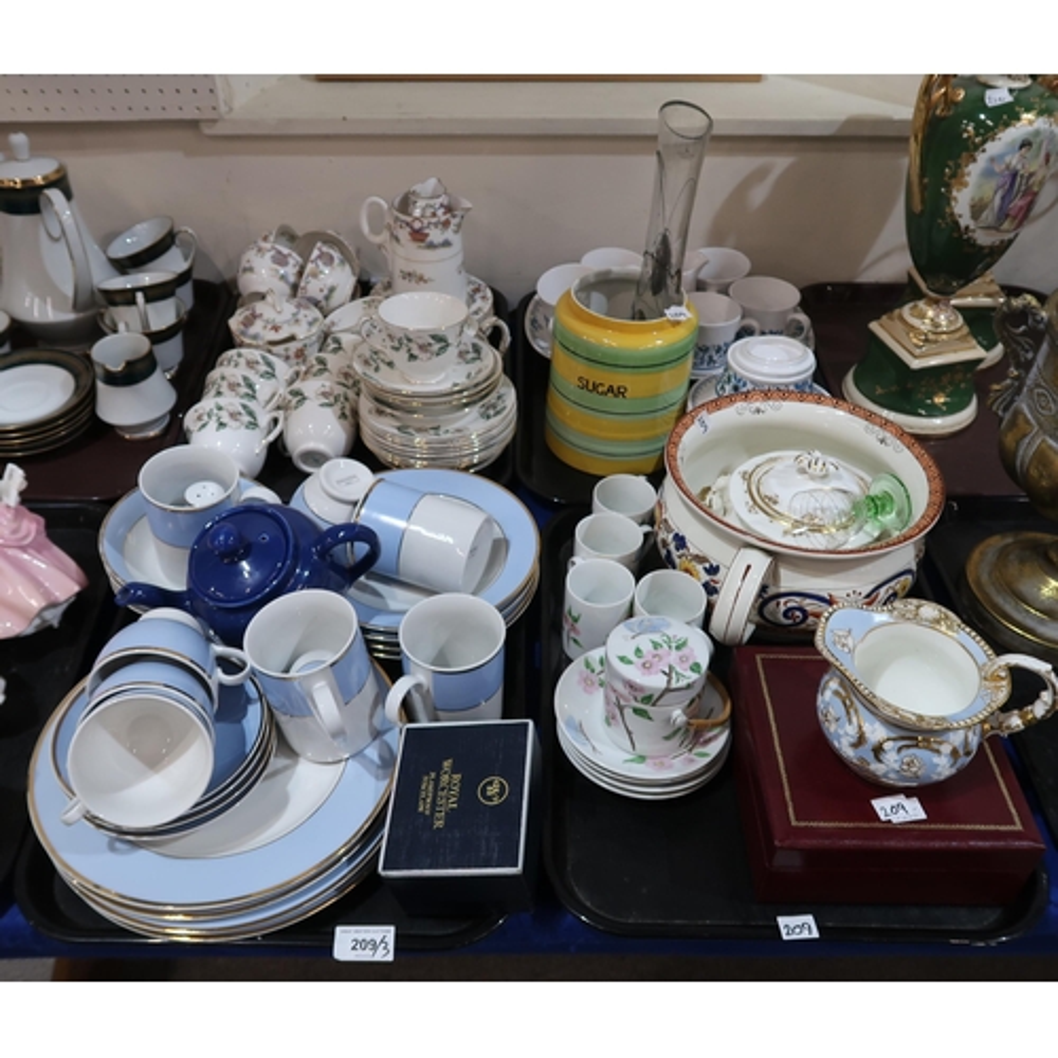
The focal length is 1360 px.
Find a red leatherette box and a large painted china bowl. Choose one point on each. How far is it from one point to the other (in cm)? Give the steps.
Red leatherette box: pixel (843, 817), depth ~ 96.8 cm
Large painted china bowl: pixel (775, 559), depth ~ 105.4 cm
Offset in the image plane ~ 18.4 cm
Depth offset = 105.4 - 96.8 = 8.6 cm
Total distance = sqrt(offset in the image plane**2 + depth offset**2) = sqrt(18.4**2 + 8.6**2) = 20.3 cm
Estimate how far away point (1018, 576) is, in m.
1.18
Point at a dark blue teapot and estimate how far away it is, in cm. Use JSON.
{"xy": [259, 566], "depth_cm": 103.7}
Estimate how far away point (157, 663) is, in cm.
94.6
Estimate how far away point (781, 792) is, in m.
0.98
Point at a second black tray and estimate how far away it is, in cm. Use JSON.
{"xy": [697, 843], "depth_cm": 104.6}
